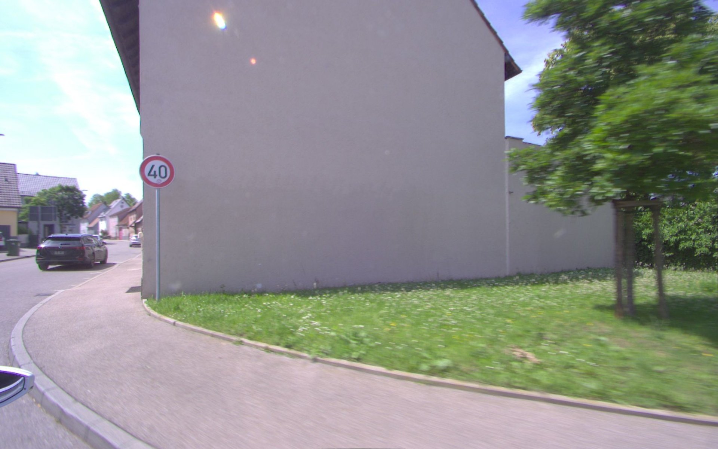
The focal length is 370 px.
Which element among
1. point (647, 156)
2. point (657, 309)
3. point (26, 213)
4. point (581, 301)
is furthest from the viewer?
point (26, 213)

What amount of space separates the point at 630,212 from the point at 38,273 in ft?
57.6

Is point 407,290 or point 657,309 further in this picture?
point 407,290

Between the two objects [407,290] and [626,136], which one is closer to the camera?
[626,136]

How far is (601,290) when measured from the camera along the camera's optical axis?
7.45 meters

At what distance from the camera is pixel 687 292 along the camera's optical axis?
24.5 feet

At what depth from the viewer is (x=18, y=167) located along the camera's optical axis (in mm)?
39310

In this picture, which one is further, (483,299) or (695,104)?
(483,299)

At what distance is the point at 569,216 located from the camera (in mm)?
5136

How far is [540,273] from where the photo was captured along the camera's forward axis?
40.7 ft

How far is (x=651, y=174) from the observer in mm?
5096

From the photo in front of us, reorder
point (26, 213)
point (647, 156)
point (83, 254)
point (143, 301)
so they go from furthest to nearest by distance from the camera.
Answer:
point (26, 213), point (83, 254), point (143, 301), point (647, 156)

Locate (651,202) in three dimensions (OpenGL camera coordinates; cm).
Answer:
(400, 38, -501)

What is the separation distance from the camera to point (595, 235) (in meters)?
14.7

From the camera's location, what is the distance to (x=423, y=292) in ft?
25.1

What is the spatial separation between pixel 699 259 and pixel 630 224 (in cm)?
1259

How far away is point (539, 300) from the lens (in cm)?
642

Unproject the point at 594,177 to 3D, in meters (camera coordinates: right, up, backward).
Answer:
(3.04, 0.67, -4.74)

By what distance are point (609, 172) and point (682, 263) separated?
14267mm

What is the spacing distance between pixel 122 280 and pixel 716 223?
2078cm

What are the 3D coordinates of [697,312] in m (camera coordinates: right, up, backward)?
(5.10, -1.18, -5.54)

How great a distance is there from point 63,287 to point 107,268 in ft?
21.2

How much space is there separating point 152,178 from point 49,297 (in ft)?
12.9
